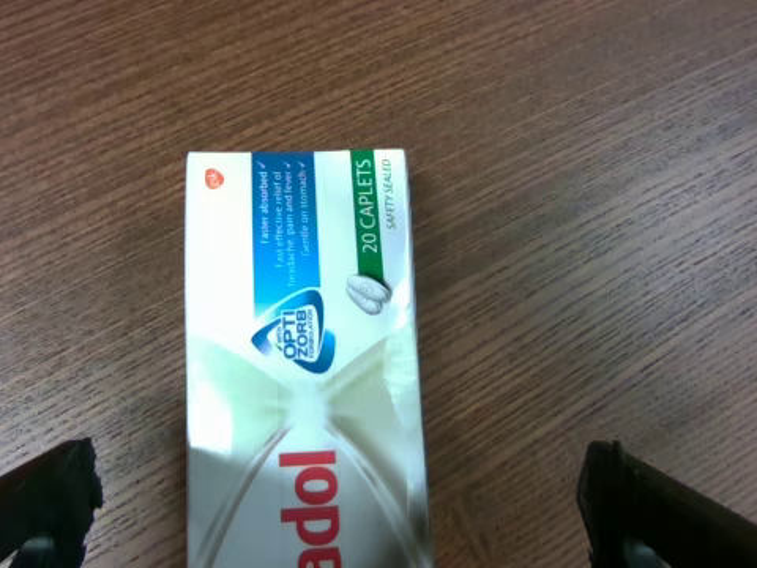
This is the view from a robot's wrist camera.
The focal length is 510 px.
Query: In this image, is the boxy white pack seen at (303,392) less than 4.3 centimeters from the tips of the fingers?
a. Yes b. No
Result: a.
